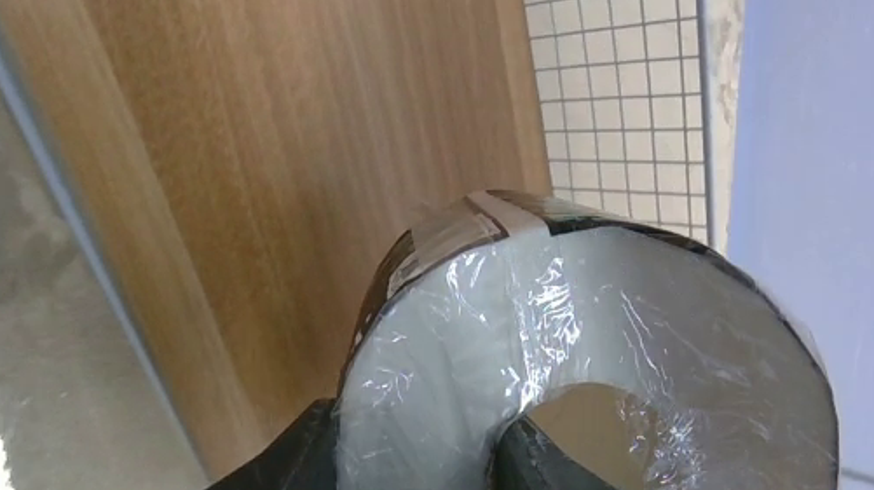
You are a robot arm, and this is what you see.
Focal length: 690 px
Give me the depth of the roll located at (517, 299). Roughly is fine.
Maybe 12 cm.

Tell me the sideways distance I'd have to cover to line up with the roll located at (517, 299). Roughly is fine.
Roughly 2 cm right.

